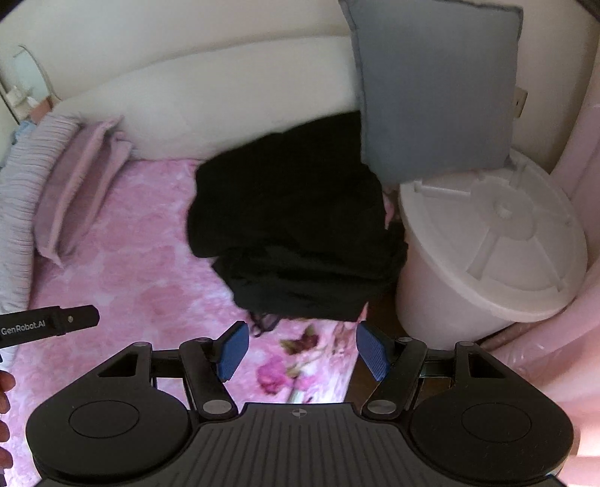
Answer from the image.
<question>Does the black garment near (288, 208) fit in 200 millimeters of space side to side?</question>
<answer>no</answer>
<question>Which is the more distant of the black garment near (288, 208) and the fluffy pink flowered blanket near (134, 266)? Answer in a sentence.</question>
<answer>From the camera's viewpoint, the farther of the black garment near (288, 208) and the fluffy pink flowered blanket near (134, 266) is the fluffy pink flowered blanket.</answer>
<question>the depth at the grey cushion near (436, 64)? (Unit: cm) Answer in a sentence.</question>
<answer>From the viewpoint of this photo, the grey cushion near (436, 64) is 35.2 centimeters away.</answer>
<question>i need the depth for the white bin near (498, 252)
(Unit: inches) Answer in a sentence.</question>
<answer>In camera coordinates, the white bin near (498, 252) has a depth of 16.9 inches.</answer>
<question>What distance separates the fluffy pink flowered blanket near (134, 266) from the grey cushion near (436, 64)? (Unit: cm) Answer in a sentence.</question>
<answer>A string stretched from the fluffy pink flowered blanket near (134, 266) to the grey cushion near (436, 64) would measure 73.6 centimeters.</answer>
